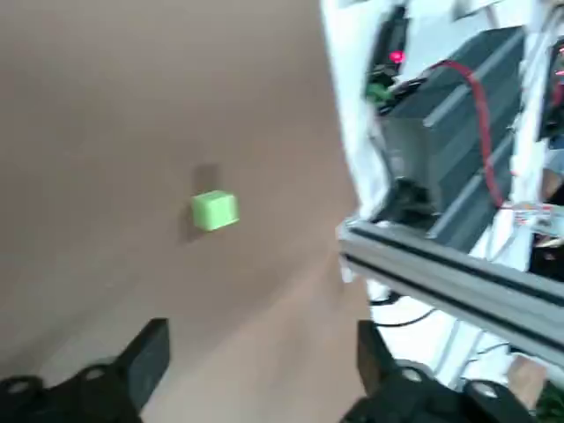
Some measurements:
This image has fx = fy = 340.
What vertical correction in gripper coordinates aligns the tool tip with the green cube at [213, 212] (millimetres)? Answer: The TCP, moving up or down in the gripper frame to center on the green cube at [213, 212], needs to go 44mm up.
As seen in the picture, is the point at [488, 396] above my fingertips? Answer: No.
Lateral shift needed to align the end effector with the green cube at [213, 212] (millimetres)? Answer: For the green cube at [213, 212]: 38mm to the left.
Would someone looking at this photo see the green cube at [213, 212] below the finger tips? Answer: No.
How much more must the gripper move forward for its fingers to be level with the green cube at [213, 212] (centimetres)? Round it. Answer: 7cm.
